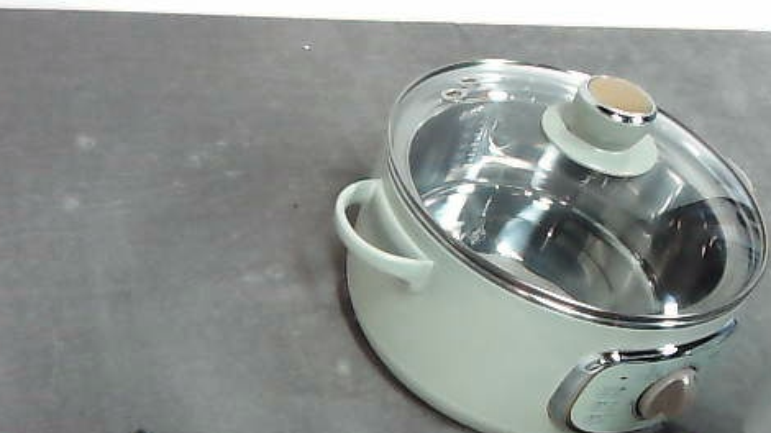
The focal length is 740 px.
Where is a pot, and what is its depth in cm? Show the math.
Pixel: (492, 340)
Edges: (385, 155), (711, 354)
Size in pixels = √((711 - 385)² + (354 - 155)²) = 382 px
Real size ≈ 21.1 cm
Depth = focal length × real size / size in pixels = 740 × 21.1 / 382 = 40.9 cm
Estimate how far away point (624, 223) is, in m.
0.54
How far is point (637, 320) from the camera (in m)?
0.38
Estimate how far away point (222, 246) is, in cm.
53.2
